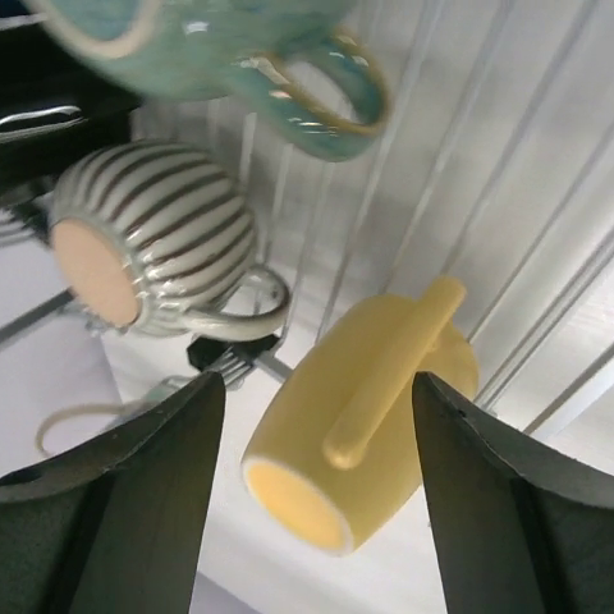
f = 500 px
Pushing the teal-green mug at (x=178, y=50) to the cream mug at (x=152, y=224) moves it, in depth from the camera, farther
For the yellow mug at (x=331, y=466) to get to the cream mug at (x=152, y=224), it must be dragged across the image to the left.
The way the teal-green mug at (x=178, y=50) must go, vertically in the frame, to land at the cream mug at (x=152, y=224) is down.
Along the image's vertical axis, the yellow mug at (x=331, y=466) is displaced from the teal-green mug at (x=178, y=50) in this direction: down.
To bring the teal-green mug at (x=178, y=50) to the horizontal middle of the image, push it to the right.
